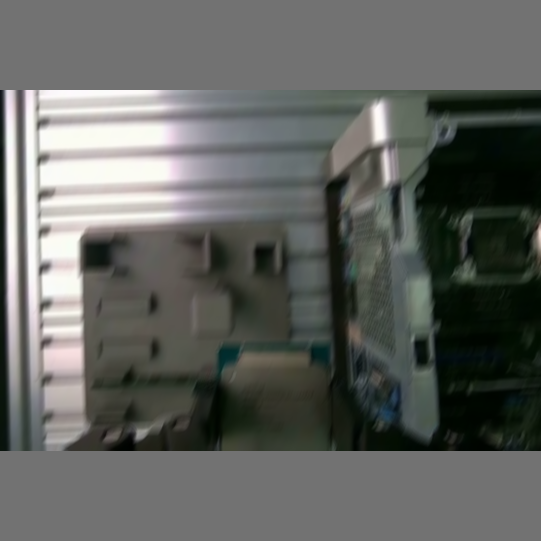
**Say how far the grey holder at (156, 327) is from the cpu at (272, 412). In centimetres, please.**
around 28.1 cm

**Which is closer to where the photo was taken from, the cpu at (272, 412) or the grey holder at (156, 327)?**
the cpu

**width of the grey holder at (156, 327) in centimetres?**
around 21.9 cm

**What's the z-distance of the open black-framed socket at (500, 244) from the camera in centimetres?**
around 40.3 cm

